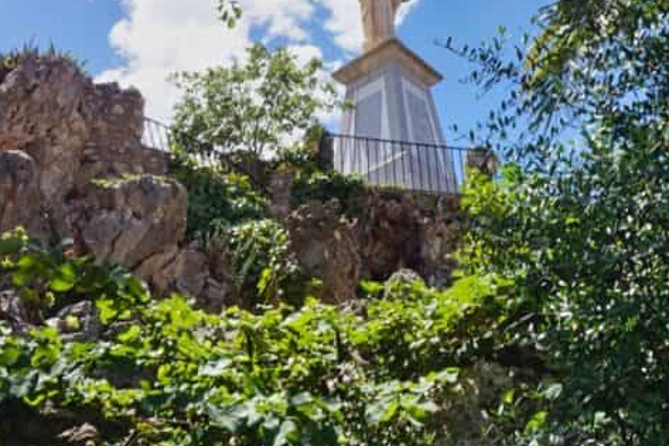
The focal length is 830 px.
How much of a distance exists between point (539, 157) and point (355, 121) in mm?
17396

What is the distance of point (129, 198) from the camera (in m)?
12.2

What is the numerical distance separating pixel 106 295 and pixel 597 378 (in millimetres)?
2187

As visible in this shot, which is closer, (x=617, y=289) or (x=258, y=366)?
(x=617, y=289)

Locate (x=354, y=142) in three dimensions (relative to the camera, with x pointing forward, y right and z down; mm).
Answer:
(19391, 478, -1899)

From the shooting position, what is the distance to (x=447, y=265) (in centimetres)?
1223

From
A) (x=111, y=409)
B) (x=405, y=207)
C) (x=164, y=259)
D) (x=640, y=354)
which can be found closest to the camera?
(x=640, y=354)

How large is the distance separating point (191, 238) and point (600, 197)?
11283 mm

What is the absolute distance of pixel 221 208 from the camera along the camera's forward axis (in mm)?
14533

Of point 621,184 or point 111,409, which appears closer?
point 621,184

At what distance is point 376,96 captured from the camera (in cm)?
2016

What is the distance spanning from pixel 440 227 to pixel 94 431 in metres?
10.7

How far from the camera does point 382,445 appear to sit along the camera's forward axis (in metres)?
3.70

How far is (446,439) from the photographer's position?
3.65 metres

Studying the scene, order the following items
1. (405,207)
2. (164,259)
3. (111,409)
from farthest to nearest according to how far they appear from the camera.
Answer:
(405,207) → (164,259) → (111,409)

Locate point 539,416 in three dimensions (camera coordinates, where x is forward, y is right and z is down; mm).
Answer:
(2765, 672, 625)

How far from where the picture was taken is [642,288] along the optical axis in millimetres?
2353

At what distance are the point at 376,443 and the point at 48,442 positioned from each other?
5.84 feet

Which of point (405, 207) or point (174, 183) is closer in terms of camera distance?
point (174, 183)

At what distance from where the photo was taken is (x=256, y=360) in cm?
380

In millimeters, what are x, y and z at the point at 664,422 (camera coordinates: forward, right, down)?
(2260, 890, 533)

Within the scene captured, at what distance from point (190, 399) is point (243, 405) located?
0.87ft

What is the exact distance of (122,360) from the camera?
354 centimetres
